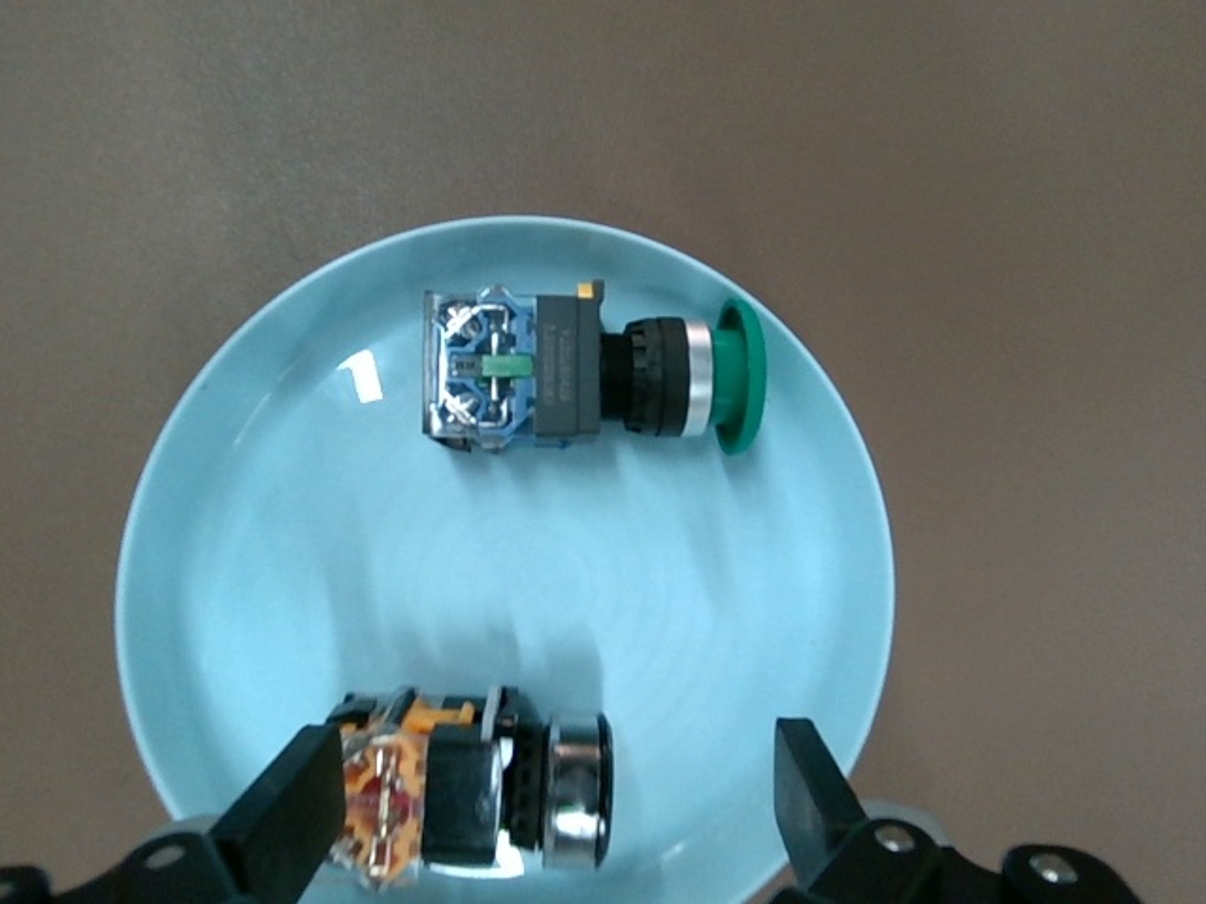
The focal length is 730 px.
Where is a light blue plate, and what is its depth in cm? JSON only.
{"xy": [675, 588], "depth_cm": 19.9}
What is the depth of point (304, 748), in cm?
13.9
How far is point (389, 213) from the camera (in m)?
0.192
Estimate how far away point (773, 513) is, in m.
0.202
